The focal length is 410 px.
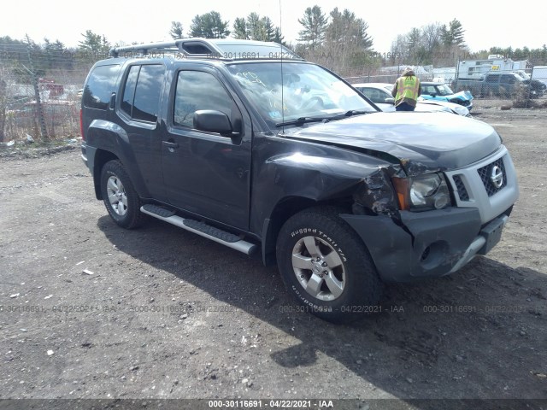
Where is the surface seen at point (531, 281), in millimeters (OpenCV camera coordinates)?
(2268, 673, 3639)

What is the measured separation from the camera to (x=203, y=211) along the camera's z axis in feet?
13.2

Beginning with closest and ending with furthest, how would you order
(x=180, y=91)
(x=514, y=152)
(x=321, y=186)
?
(x=321, y=186)
(x=180, y=91)
(x=514, y=152)

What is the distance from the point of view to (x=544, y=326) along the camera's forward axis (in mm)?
3039

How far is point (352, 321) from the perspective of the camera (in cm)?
310

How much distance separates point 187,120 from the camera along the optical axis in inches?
158

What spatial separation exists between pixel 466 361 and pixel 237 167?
2230 mm

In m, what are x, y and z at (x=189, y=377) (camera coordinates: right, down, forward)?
(-0.55, 1.13, 2.69)

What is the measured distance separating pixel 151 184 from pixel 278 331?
7.53 feet

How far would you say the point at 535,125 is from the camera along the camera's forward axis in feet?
47.2

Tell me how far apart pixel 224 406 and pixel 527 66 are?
119 feet

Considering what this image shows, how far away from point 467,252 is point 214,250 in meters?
2.68

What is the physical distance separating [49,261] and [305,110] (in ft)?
10.4

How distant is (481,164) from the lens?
119 inches

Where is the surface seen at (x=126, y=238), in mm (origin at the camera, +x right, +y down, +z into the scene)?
(-1807, 414, 5066)

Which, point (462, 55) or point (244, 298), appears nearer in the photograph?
point (244, 298)

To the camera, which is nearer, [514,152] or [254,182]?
[254,182]

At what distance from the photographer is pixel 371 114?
4012mm

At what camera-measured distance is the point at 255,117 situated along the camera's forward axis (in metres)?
3.43

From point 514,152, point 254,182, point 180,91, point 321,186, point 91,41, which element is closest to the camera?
point 321,186

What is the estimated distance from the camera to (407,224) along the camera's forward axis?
2.64m

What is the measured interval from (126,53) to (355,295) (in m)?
5.04

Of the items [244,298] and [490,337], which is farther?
[244,298]
